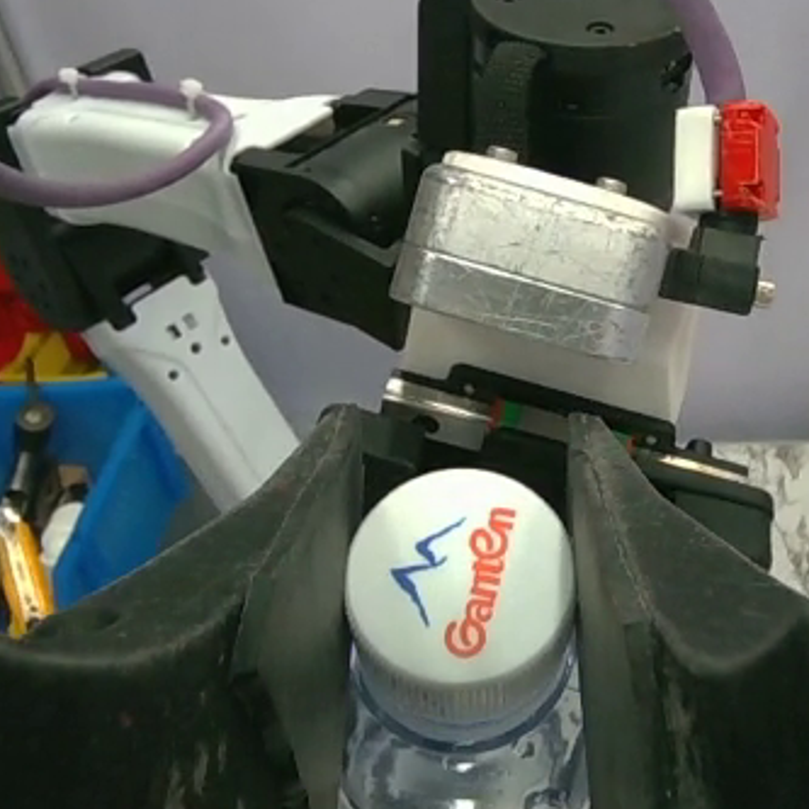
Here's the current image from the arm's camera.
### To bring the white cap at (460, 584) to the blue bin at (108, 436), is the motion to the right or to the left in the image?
Left

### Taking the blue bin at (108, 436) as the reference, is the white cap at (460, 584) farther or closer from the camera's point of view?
Closer

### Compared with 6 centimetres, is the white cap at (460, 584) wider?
No

